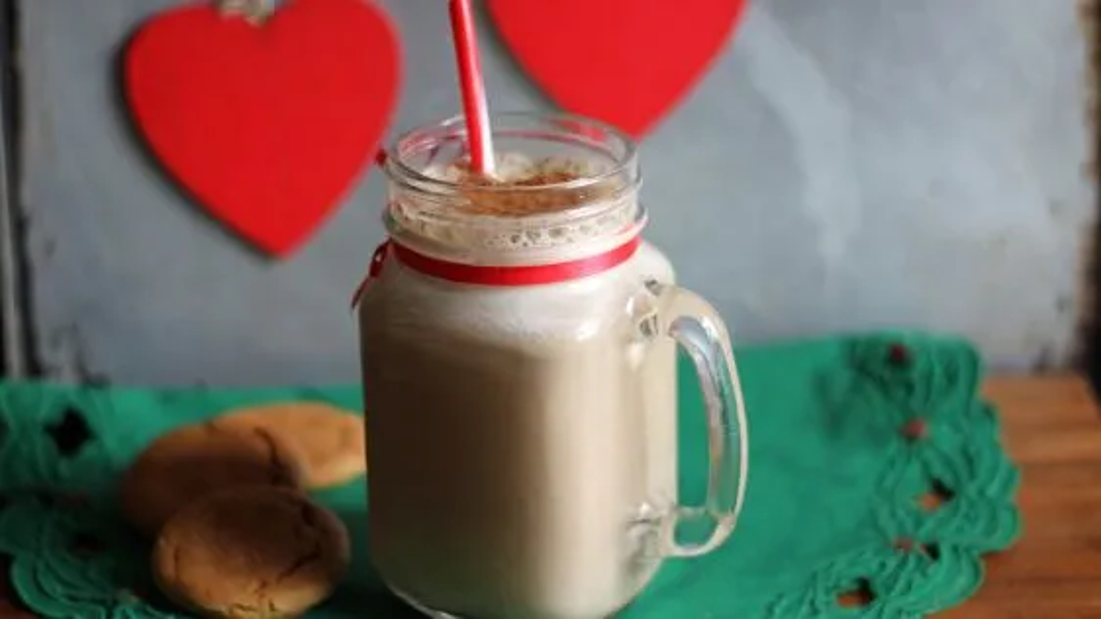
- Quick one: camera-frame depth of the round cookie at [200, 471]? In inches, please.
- I'd estimate 29.3 inches.
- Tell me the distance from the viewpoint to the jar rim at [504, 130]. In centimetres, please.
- Maybe 71.5 centimetres.
